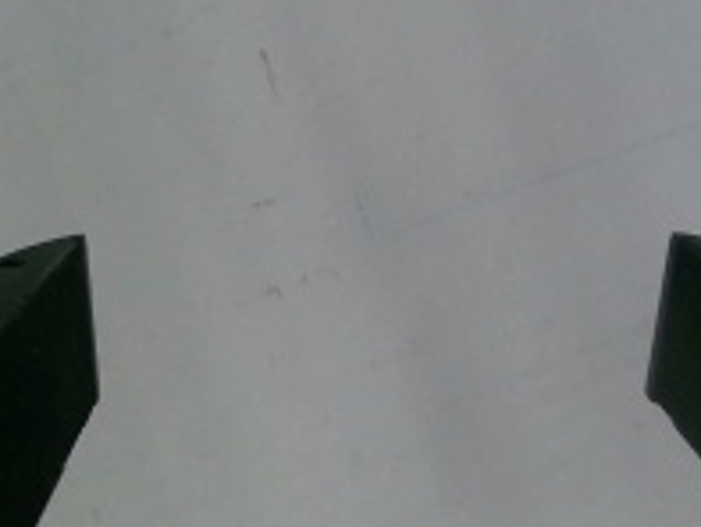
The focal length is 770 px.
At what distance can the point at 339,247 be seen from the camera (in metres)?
0.235

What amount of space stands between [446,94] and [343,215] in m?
0.047

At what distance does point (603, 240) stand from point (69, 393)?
0.181m

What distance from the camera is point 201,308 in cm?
23.5

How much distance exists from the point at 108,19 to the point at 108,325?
93 mm

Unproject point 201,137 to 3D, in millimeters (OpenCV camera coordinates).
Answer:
(-45, -38, 230)

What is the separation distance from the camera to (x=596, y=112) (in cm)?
23.3

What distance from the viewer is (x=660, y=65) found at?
232 mm

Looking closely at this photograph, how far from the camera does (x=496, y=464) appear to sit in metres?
0.242

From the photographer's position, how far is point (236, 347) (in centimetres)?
23.7

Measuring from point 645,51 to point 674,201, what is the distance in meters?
0.045

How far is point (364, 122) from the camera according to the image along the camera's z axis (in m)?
0.231

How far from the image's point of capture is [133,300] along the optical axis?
0.770 feet

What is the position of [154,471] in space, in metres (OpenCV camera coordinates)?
(-0.062, 0.065, 0.240)

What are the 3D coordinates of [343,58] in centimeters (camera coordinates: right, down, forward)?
(-0.2, -6.1, 22.9)

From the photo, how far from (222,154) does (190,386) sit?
7.2 cm

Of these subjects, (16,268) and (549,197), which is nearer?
(16,268)

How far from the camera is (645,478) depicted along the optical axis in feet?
0.796

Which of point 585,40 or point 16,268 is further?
point 585,40

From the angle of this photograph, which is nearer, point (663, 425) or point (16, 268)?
point (16, 268)

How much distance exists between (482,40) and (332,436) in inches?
5.02
